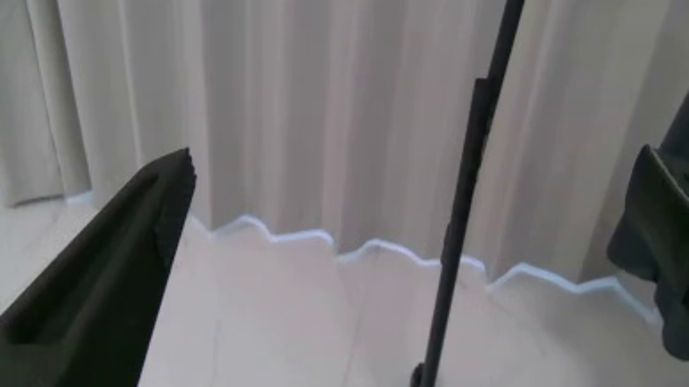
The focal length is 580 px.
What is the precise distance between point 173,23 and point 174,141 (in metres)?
0.303

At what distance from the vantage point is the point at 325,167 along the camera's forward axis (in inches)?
60.12

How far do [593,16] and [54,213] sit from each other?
1.449 m

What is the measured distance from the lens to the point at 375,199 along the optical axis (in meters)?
1.556

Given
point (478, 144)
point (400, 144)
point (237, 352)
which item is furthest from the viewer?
point (400, 144)

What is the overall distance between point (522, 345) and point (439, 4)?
80.8 centimetres

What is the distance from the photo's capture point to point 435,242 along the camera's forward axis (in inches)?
60.94

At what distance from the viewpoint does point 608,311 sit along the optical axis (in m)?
1.459

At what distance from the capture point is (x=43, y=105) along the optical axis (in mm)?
1532

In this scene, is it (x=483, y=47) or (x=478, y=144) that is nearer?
(x=478, y=144)

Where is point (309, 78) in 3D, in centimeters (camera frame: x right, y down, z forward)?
(-8.2, -27.9, 140.2)

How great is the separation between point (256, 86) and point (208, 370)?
0.680m

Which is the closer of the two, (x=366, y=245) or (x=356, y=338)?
(x=356, y=338)

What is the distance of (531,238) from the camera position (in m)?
1.506

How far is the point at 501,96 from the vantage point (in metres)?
1.327

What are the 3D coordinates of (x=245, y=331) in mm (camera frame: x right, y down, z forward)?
(-219, 310, 1309)

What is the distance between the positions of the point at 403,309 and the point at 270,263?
1.184ft

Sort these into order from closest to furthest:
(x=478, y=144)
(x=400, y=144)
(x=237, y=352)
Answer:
1. (x=478, y=144)
2. (x=237, y=352)
3. (x=400, y=144)

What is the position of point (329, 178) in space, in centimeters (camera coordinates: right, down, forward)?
(-3.7, -4.0, 152.7)

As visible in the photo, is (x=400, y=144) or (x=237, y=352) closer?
(x=237, y=352)

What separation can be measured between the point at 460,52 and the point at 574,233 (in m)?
0.557

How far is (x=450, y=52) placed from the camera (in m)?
1.300

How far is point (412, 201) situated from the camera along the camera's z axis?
152.9 cm
